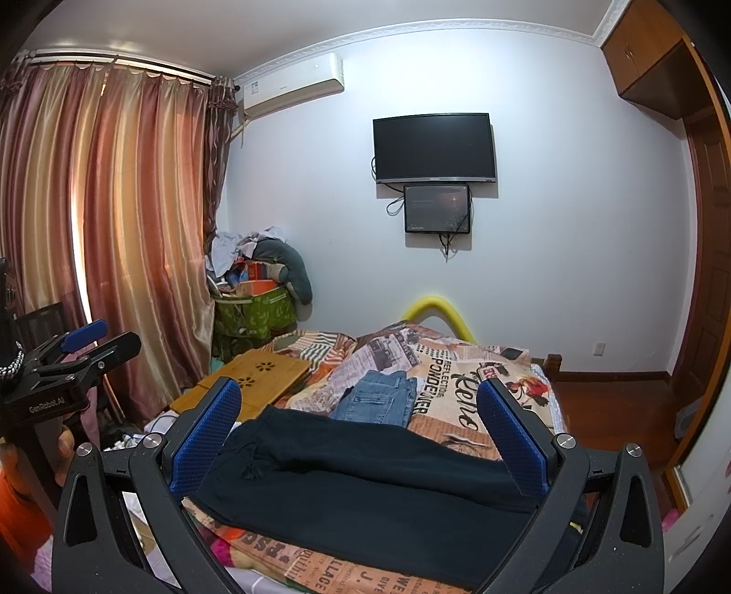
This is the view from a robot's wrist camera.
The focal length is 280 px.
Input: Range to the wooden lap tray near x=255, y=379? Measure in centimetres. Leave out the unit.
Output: 100
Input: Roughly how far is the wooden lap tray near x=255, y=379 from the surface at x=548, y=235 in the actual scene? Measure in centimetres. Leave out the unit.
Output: 174
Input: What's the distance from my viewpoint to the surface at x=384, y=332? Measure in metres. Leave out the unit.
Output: 1.14
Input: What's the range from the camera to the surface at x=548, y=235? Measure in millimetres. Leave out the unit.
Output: 1386
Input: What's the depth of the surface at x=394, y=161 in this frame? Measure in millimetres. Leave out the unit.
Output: 1546
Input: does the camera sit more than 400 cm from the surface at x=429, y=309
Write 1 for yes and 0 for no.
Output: 0
